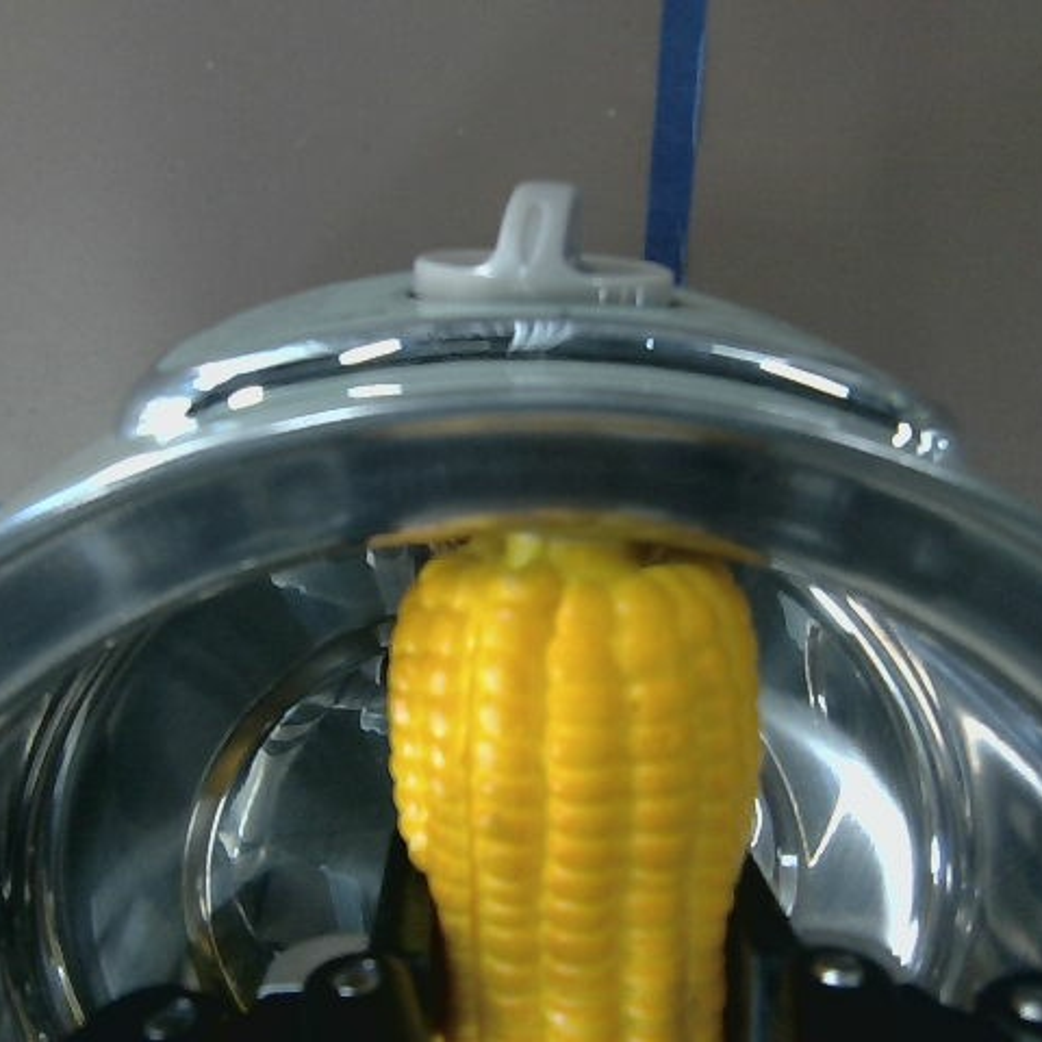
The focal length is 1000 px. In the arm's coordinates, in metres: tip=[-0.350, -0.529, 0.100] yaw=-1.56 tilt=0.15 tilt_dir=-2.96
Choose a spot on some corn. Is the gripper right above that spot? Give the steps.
Corn: at (574, 684)
Going straight down, the gripper lands at: (563, 885)
Error right in the picture ≈ -0.001 m
Error up in the picture ≈ 0.048 m
Picture right, in the arm's axes = (cos(yaw), sin(yaw)) = (cos(-1.56), sin(-1.56)) = (0.011, -1.000)
Picture up, in the arm's axes = (-sin(yaw), cos(yaw)) = (1.000, 0.011)
Move = error right × picture right + error up × picture up = -0.001 × (0.011, -1.000) + 0.048 × (1.000, 0.011) = (0.048, 0.002) m
Goal = tip + move = (-0.350, -0.529) + (0.048, 0.002) = (-0.302, -0.527) m
Distance to move = √(0.048² + 0.002²) = 0.048 m
Lined up (within 0.02 m)? 0.048 ≥ 0.02, so no
